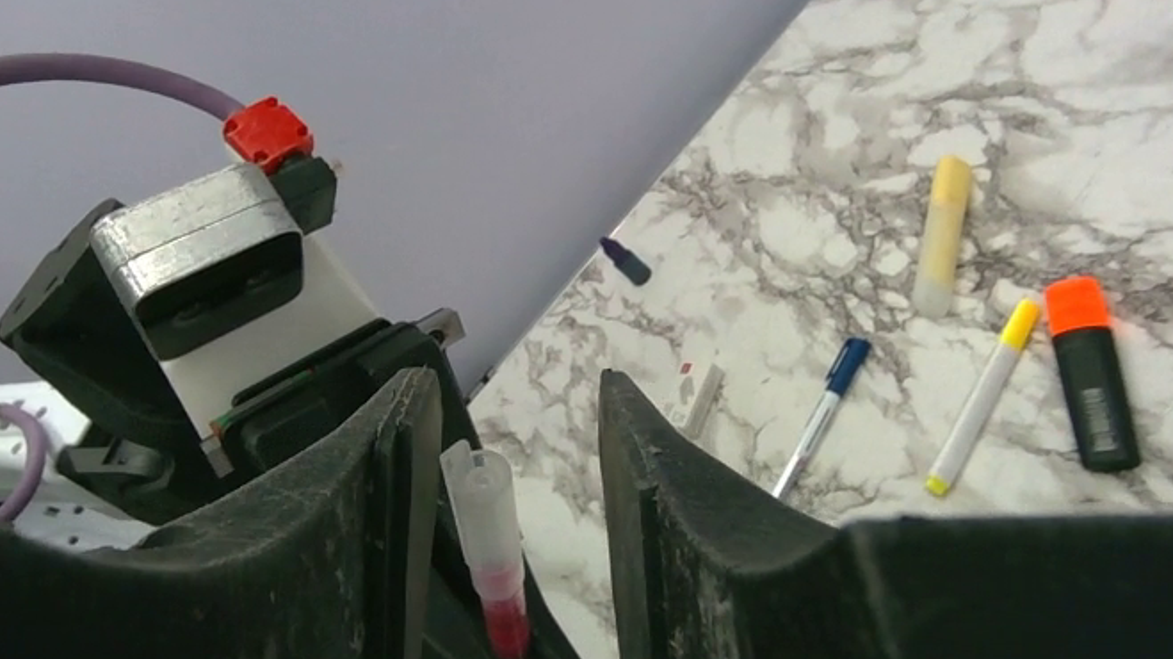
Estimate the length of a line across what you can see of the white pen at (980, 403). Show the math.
Real size ≈ 12.4 cm
Opposite edges: (933, 495), (1033, 301)
Size in pixels = √((1033 − 933)² + (495 − 301)²) = 218 px
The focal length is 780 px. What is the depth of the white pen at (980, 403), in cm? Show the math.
Distance from the camera = focal length × real size ÷ size in pixels = 780 × 12.4 ÷ 218 = 44.4 cm
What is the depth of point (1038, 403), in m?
0.407
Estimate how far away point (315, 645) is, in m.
0.071
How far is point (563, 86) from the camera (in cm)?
76.1
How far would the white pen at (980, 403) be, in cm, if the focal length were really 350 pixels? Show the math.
Distance from the camera = focal length × real size ÷ size in pixels = 350 × 12.4 ÷ 218 = 19.9 cm
